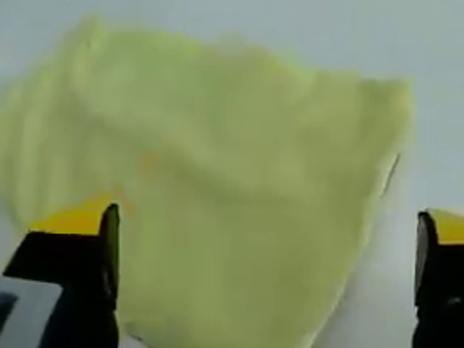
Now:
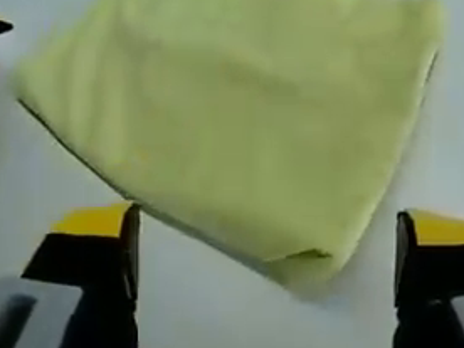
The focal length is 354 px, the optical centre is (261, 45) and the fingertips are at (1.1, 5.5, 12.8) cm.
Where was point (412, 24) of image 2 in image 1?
[375, 112]
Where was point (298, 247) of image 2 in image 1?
out of view
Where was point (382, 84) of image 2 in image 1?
[337, 187]
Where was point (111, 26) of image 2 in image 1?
[58, 90]
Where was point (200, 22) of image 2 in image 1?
[147, 97]
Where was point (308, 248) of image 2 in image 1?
out of view
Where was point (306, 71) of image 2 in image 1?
[255, 169]
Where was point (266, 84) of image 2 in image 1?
[213, 181]
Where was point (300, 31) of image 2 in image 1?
[251, 117]
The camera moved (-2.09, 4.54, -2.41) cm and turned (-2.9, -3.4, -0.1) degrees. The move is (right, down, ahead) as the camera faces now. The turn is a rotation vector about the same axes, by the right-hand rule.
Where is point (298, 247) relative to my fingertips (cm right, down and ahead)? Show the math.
Same point in image 1: out of view, so can't triangulate
Depth by eye ~ 14.4 cm
Right of the camera ~ 1.7 cm
Down from the camera ~ 9.3 cm
Offset = (right, down, depth) - fingertips = (1.7, 9.3, 14.4) - (1.1, 5.5, 12.8) = (0.6, 3.8, 1.6) cm
Between the fingers? no
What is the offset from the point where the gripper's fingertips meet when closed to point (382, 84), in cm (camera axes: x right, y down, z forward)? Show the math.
Same point in image 1: (337, 187)
Lens distortion: too large to triangulate
Depth by eye ~ 20.2 cm
Right of the camera ~ 7.2 cm
Down from the camera ~ 2.3 cm
Offset = (right, down, depth) - fingertips = (7.2, 2.3, 20.2) - (1.1, 5.5, 12.8) = (6.1, -3.2, 7.4) cm
Between the fingers? no
